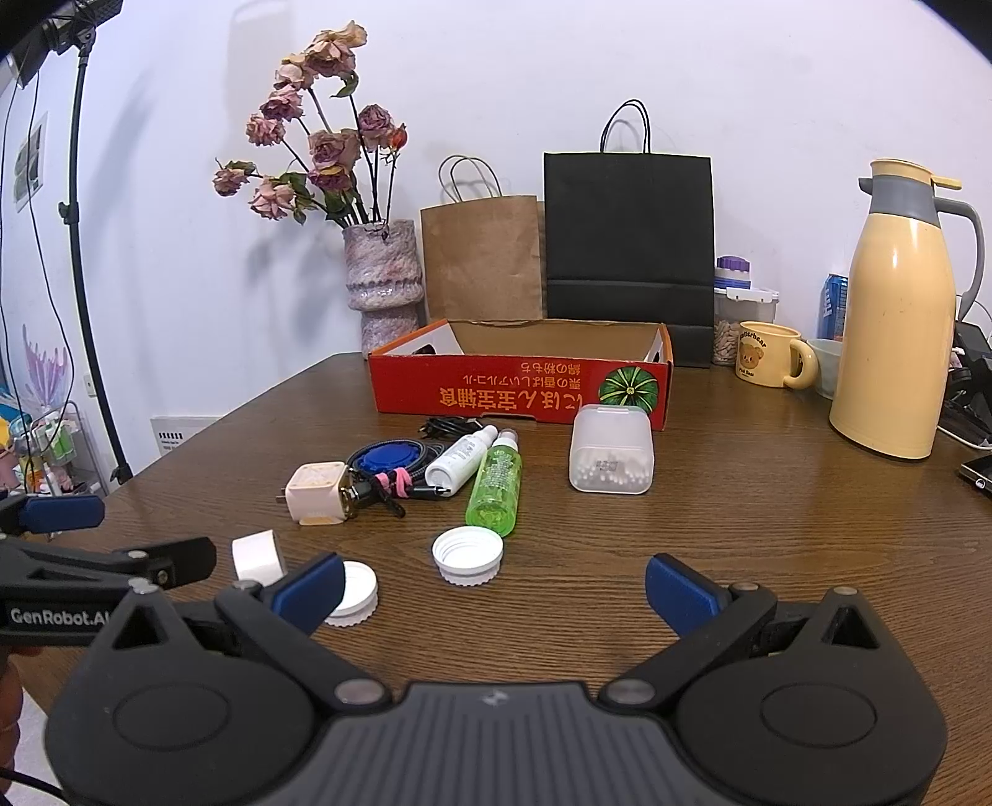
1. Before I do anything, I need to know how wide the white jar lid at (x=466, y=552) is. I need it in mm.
For the white jar lid at (x=466, y=552), the width is 40 millimetres.
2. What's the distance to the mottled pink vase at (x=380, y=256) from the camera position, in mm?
The depth of the mottled pink vase at (x=380, y=256) is 679 millimetres.
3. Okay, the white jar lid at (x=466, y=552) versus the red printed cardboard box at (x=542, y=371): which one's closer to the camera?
Between the white jar lid at (x=466, y=552) and the red printed cardboard box at (x=542, y=371), the one closer to the camera is the white jar lid.
